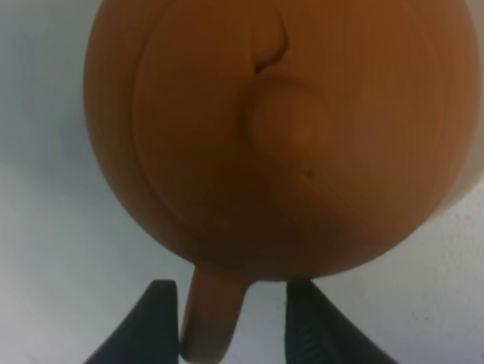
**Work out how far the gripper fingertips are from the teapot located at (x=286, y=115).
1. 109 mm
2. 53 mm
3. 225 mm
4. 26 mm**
2

